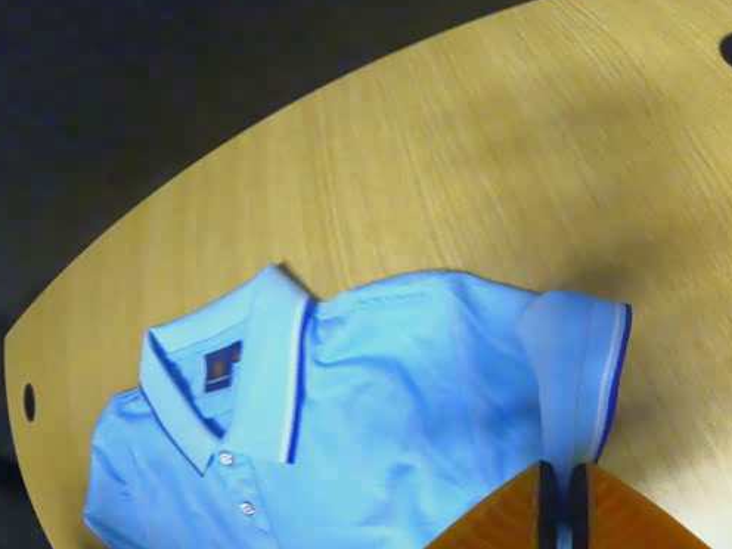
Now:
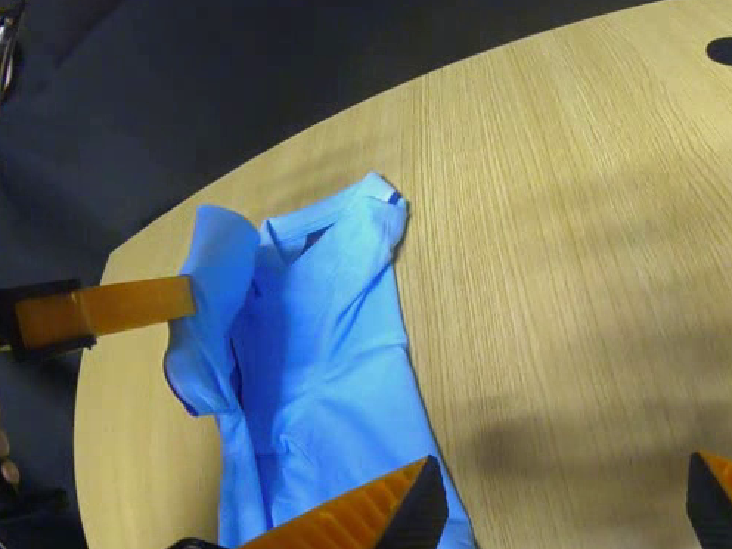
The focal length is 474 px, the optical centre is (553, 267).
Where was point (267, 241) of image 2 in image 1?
[156, 359]
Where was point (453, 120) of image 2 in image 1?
[369, 163]
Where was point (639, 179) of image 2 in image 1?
[681, 275]
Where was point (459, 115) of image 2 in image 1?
[376, 155]
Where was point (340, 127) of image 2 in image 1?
[214, 173]
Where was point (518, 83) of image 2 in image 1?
[456, 99]
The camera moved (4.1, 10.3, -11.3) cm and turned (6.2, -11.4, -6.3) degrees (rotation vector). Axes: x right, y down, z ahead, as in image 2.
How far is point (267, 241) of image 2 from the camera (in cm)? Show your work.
Match in image 1: (156, 359)
Lens distortion: too large to triangulate
Estimated depth ≈ 39.1 cm
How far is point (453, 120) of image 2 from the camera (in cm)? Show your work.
Match in image 1: (369, 163)
Lens distortion: too large to triangulate
Estimated depth ≈ 41.6 cm
